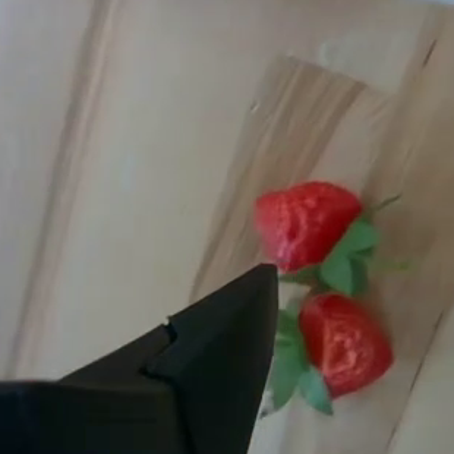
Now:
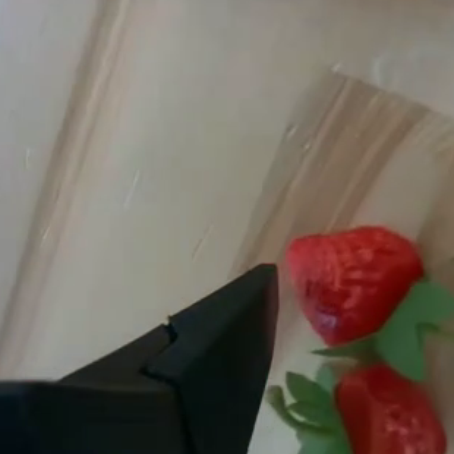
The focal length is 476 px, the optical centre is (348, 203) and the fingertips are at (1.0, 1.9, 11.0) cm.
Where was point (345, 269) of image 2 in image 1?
[293, 215]
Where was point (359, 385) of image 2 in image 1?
[316, 311]
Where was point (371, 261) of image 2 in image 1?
[314, 208]
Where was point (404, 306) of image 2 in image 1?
[343, 241]
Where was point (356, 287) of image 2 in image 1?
[303, 228]
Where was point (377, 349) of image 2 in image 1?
[320, 273]
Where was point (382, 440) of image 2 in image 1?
[331, 348]
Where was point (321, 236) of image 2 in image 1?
[280, 191]
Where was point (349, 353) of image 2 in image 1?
[299, 278]
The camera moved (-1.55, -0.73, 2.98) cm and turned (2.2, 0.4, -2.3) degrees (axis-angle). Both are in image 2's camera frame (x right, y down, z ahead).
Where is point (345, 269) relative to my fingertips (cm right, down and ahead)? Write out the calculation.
Match in image 1: (293, 215)
Lens distortion: small
Without the rotation = (293, 215) rotated by (-2.2, -0.4, 2.3) degrees = (289, 231)
Parallax in x = 289 - 345 = -56 px
Pixels from centre = 289 - 348 = -59 px
Depth = (focal length × move right - pixels from centre × move ahead) / parallax = (476 × (-1.55) - (-59) × 2.98) / (-56) = (-737.8 - (-175.82)) / (-56) = -561.98 / (-56) = 10.0 cm
Right of the camera = (x - centre x) × depth / focal length = (345 - 348) × 10.0 / 476 = -0.1 cm
Down from the camera = (y - centre y) × depth / focal length = (269 - 203) × 10.0 / 476 = 1.4 cm
From the fingertips = (right, down, depth) - fingertips = (-0.1, 1.4, 10.0) - (1.0, 1.9, 11.0) = (-1.1, -0.5, -1.0) cm
Is that point where the fingertips would close? yes
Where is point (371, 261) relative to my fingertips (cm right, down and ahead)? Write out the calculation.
Match in image 1: (314, 208)
Lens distortion: small
Without the rotation = (314, 208) rotated by (-2.2, -0.4, 2.3) degrees = (310, 225)
Parallax in x = 310 - 371 = -61 px
Pixels from centre = 310 - 348 = -38 px
Depth = (focal length × move right - pixels from centre × move ahead) / parallax = (476 × (-1.55) - (-38) × 2.98) / (-61) = (-737.8 - (-113.24)) / (-61) = -624.56 / (-61) = 10.2 cm
Right of the camera = (x - centre x) × depth / focal length = (371 - 348) × 10.2 / 476 = 0.5 cm
Down from the camera = (y - centre y) × depth / focal length = (261 - 203) × 10.2 / 476 = 1.2 cm
From the fingertips = (right, down, depth) - fingertips = (0.5, 1.2, 10.2) - (1.0, 1.9, 11.0) = (-0.5, -0.7, -0.8) cm
Is that point where the fingertips would close? yes
